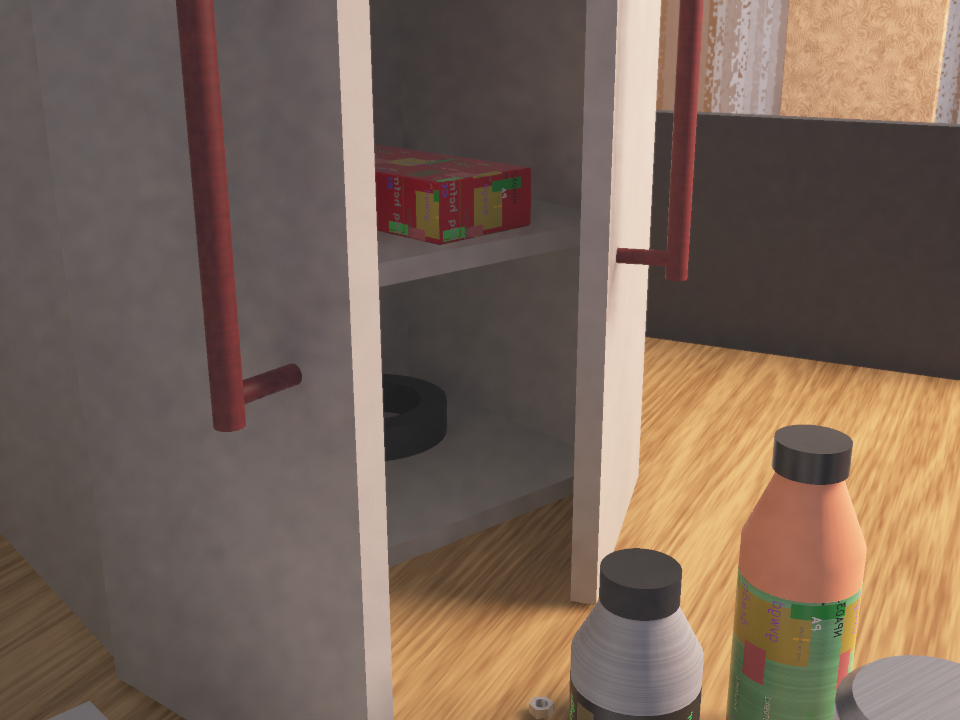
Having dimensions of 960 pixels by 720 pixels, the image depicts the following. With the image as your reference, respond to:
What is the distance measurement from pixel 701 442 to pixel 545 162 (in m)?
0.238

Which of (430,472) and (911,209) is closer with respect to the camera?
(430,472)

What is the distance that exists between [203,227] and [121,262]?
0.361ft

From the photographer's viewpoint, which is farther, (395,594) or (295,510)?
(395,594)

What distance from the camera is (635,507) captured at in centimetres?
70.4

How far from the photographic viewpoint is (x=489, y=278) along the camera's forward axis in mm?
798

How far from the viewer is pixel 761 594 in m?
0.440

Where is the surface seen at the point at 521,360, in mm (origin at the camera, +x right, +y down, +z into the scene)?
(30, 0, 790)

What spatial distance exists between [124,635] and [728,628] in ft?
0.989

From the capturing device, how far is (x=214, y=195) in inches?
13.32

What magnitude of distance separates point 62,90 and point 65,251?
6.7 cm

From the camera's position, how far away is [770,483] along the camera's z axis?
443mm

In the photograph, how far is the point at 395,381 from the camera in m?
0.822

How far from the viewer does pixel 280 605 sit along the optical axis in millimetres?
429

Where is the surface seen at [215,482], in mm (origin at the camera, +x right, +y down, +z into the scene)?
(-105, 48, 435)

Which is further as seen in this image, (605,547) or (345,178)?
(605,547)

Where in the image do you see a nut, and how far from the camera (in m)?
(541, 707), 0.509 m

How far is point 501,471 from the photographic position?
0.727 m
